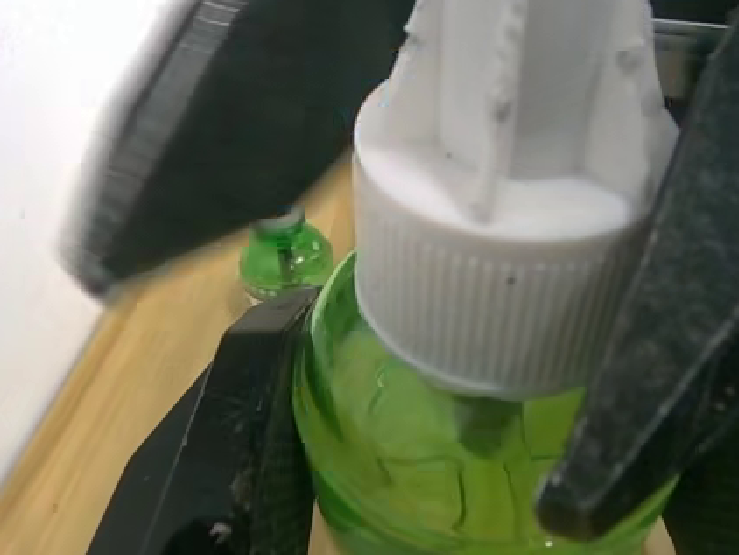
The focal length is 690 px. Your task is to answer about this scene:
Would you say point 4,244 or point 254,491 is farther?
point 4,244

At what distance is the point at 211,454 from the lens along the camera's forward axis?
6.4 cm

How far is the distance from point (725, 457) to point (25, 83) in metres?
0.28

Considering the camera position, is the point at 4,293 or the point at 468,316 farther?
the point at 4,293

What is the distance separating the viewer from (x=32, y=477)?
0.26 metres

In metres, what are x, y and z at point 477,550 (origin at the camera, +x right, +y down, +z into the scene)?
(0.010, 0.025, 0.064)

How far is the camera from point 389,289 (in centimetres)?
5.8

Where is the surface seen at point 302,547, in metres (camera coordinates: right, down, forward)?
(-0.007, 0.028, 0.073)

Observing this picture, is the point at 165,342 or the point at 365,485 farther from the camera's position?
the point at 165,342

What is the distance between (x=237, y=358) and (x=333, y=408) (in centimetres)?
1.2

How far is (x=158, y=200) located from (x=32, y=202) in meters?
0.24

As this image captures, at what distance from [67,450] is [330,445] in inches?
9.33

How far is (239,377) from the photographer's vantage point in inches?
2.77

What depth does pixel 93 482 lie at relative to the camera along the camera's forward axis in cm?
26.1

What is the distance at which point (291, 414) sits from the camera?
2.83 inches

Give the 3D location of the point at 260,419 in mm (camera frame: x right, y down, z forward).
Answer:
(-10, 13, 66)

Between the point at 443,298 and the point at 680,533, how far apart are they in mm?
43

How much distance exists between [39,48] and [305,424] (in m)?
0.27

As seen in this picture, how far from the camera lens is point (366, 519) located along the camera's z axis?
2.66 inches

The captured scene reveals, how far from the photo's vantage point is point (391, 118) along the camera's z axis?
0.06m

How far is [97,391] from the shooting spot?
0.29 meters
